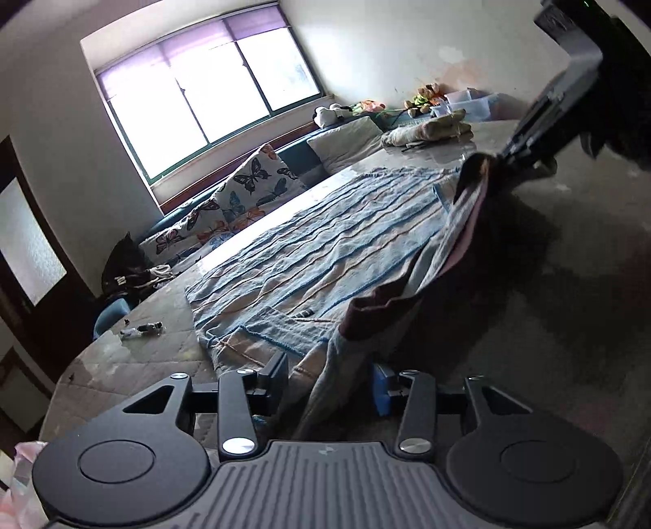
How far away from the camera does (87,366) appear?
41.9 centimetres

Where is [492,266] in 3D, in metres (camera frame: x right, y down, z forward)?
(0.130, -0.016, 0.214)

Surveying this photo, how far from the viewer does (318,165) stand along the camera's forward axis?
2158 mm

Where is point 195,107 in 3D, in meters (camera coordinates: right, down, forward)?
(-1.276, -1.714, 2.332)

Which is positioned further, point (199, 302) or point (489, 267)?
point (199, 302)

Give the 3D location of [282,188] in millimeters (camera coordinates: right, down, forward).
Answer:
(-307, -660, 1963)

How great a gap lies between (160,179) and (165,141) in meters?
0.38

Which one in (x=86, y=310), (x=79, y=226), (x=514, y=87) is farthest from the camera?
(x=86, y=310)

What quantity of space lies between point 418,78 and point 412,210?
2265 mm

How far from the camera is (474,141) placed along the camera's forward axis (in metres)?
0.52

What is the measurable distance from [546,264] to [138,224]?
87.23 inches

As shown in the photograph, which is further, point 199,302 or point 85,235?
point 85,235

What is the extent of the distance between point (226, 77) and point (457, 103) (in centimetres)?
221.0

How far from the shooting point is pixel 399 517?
0.04 m

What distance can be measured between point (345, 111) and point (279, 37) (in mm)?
1406

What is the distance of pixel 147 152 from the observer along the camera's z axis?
2.25 meters

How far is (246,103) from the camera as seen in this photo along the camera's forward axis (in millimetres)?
2552

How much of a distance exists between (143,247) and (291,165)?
3.878 feet

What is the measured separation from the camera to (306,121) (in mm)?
2752

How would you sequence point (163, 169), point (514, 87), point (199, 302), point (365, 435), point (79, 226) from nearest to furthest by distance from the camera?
1. point (365, 435)
2. point (199, 302)
3. point (514, 87)
4. point (79, 226)
5. point (163, 169)

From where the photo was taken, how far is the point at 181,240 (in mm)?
1737

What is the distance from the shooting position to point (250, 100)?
2562 mm
